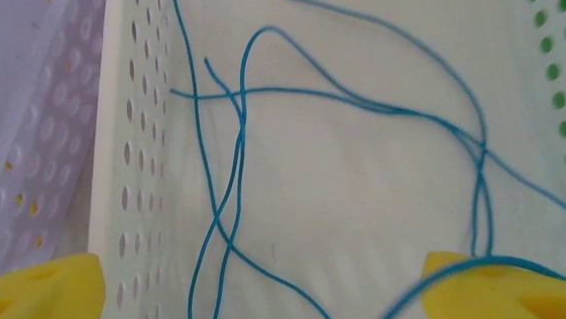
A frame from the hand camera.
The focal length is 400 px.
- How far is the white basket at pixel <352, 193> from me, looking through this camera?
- 197 mm.
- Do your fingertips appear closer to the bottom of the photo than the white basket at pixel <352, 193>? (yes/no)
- Yes.
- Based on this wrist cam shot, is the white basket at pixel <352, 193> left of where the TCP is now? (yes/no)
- No.
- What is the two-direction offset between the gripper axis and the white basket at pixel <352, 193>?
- 46 mm to the right, 45 mm down.
